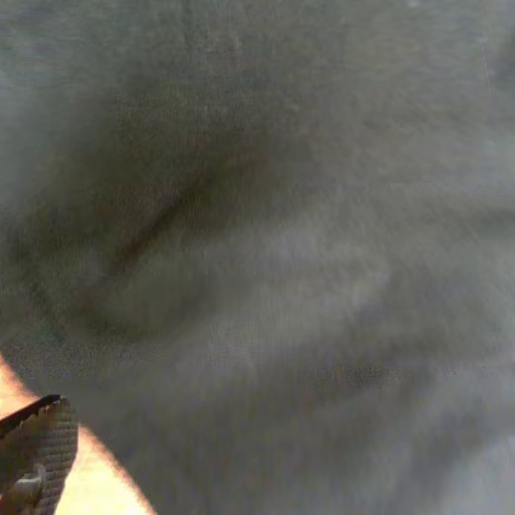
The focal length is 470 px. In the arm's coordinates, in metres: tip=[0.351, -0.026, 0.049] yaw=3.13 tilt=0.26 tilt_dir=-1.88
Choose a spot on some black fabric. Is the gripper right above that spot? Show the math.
Black fabric: at (338, 226)
Where the gripper would land: (283, 325)
Gap right in the image ≈ 0.017 m
Gap up in the image ≈ 0.033 m
Image right, in the arm's axes = (cos(yaw), sin(yaw)) = (cos(3.13), sin(3.13)) = (-1.000, 0.012)
Image up, in the arm's axes = (-sin(yaw), cos(yaw)) = (-0.012, -1.000)
Move = gap right · image right + gap up · image up = 0.017 · (-1.000, 0.012) + 0.033 · (-0.012, -1.000) = (-0.017, -0.033) m
Goal = tip + move = (0.351, -0.026) + (-0.017, -0.033) = (0.334, -0.059) m
Distance to move = √((-0.017)² + (-0.033)²) = 0.037 m
Lined up (within 0.02 m)? 0.037 ≥ 0.02, so no
